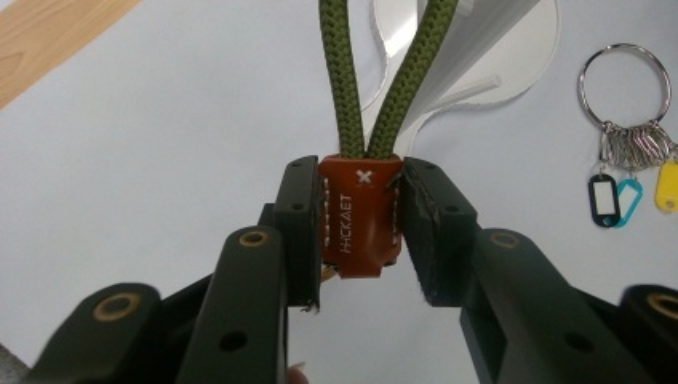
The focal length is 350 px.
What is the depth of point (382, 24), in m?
0.294
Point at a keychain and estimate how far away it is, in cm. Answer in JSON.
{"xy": [638, 148], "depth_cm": 30.8}
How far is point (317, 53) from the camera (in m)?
0.294
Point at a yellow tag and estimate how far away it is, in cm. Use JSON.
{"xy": [667, 184], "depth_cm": 31.1}
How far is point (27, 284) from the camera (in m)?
0.256
